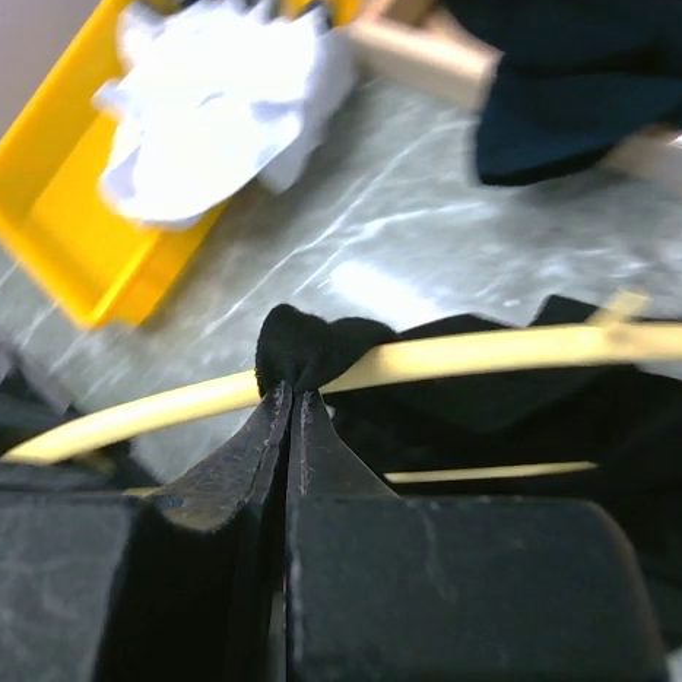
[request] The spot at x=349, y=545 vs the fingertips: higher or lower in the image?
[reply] lower
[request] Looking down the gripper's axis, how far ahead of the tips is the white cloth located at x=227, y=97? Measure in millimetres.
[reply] 310 mm
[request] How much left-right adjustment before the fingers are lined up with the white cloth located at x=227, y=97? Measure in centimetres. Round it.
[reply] 6 cm to the left
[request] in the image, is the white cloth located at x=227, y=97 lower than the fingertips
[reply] no
